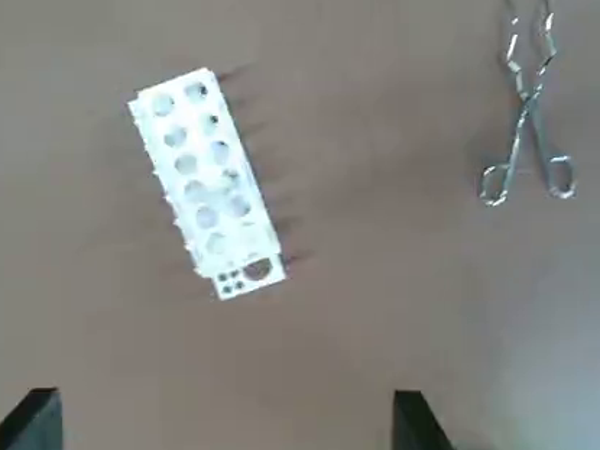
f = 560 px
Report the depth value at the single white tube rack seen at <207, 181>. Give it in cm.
54.0

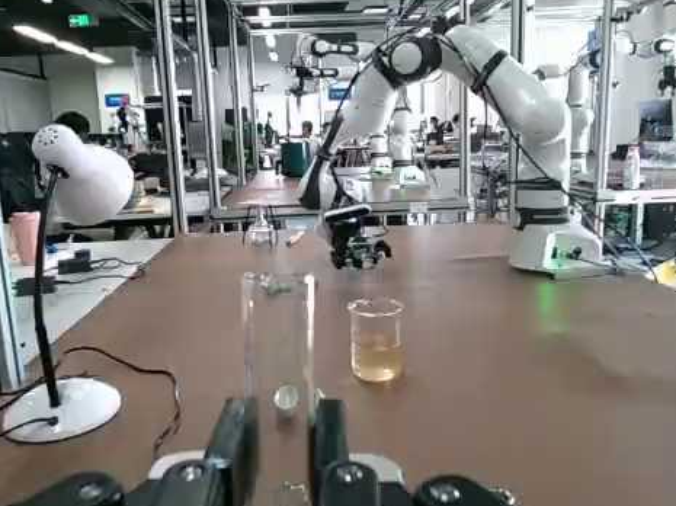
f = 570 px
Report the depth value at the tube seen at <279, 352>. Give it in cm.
14.2

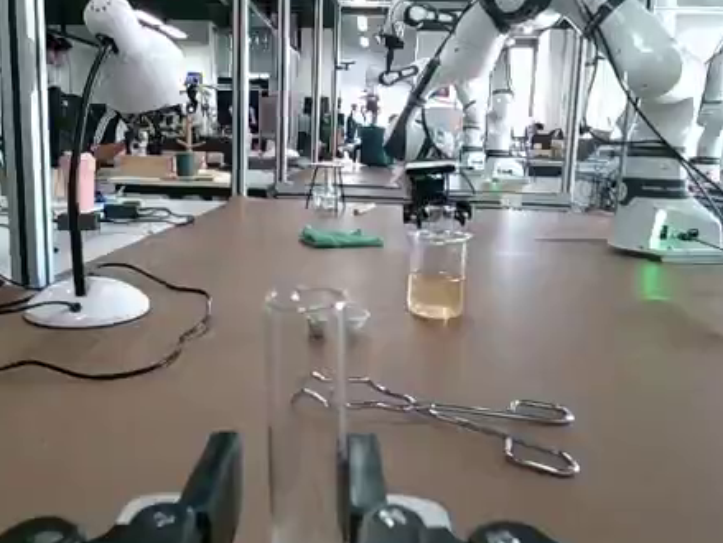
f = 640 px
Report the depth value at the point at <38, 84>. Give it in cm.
75.6

